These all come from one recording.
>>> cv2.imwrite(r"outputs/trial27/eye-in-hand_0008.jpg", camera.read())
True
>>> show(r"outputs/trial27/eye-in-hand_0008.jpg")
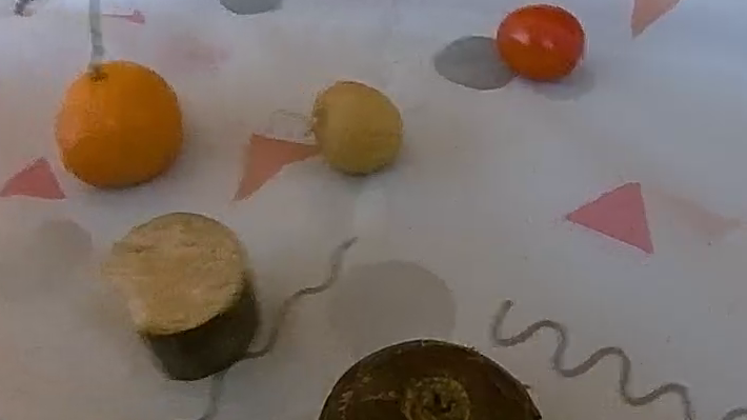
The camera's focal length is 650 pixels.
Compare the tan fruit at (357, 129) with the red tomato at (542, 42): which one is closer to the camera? the tan fruit
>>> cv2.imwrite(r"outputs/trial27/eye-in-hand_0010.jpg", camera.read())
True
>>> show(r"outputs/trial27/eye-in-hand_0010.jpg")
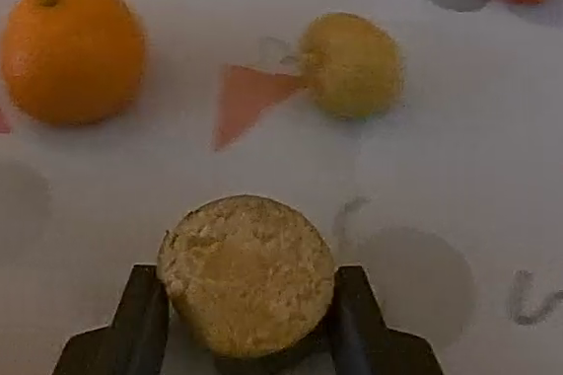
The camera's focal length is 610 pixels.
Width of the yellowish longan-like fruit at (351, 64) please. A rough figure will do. 0.03 m
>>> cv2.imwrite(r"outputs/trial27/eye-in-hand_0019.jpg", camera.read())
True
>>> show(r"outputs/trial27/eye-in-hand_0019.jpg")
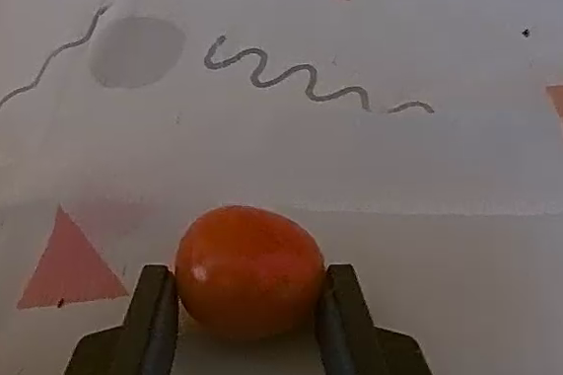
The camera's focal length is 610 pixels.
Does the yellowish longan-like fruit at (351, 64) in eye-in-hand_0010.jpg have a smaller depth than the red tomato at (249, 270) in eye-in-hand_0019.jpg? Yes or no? no
